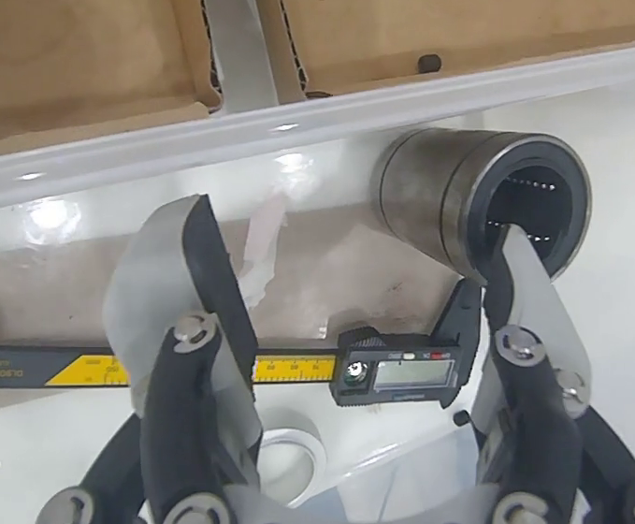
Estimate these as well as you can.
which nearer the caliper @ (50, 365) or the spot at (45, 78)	spot at (45, 78)
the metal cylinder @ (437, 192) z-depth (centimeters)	14
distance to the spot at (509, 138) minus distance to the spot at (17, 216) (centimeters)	-3
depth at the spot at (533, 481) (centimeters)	7
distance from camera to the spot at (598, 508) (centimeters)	7
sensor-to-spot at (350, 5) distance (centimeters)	16
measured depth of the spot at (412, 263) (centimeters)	21
